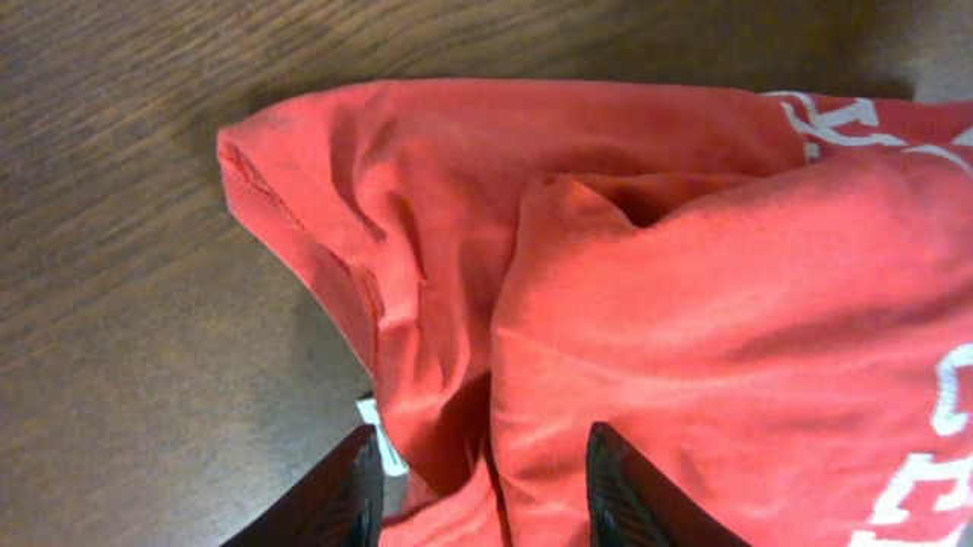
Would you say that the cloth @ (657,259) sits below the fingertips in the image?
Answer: no
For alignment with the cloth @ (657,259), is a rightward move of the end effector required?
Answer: yes
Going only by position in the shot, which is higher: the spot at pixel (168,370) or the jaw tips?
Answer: the spot at pixel (168,370)
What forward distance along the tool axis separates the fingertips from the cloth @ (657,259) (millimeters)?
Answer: 29
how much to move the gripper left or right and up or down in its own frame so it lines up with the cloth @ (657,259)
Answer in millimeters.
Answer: right 38, up 27
